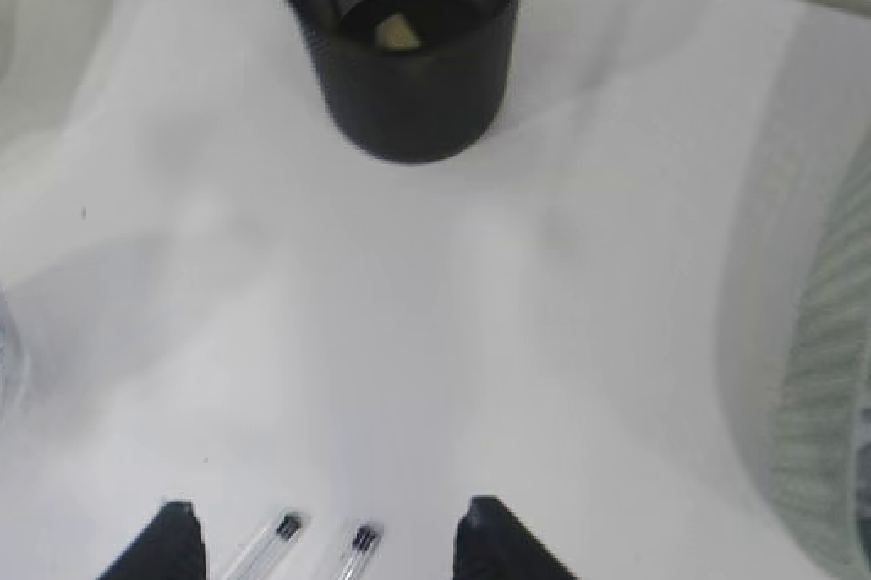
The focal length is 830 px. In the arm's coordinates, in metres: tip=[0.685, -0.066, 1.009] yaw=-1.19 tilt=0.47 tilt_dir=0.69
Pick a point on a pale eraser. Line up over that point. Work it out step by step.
Pale eraser: at (393, 31)
Spot straight below the gripper: (394, 421)
Error right in the image ~ 0.000 m
Error up in the image ~ 0.166 m
Image right, in the arm's axes = (cos(yaw), sin(yaw)) = (cos(-1.19), sin(-1.19)) = (0.372, -0.928)
Image up, in the arm's axes = (-sin(yaw), cos(yaw)) = (0.928, 0.372)
Move = error right * image right + error up * image up = 0.000 * (0.372, -0.928) + 0.166 * (0.928, 0.372) = (0.154, 0.062) m
Target = tip + move = (0.685, -0.066) + (0.154, 0.062) = (0.839, -0.004) m
Length of the move = sqrt(0.154**2 + 0.062**2) = 0.166 m
Already lined up (within 0.02 m)? 0.166 >= 0.02, so no
